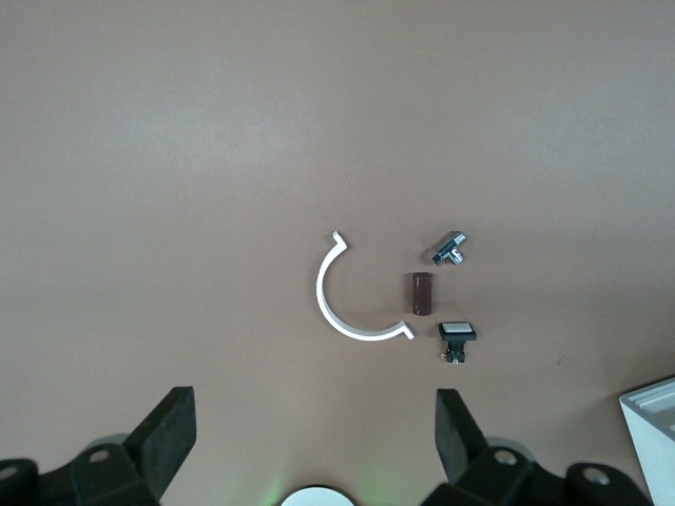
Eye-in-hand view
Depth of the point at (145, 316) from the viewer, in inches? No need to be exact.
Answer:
About 26 in.
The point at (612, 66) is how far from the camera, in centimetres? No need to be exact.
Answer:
About 56 cm.
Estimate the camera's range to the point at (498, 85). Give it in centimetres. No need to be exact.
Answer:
About 57 cm.
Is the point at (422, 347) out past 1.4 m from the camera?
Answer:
No.
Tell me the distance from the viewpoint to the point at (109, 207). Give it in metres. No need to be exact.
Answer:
About 0.62 m.
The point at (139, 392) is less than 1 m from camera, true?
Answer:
Yes.
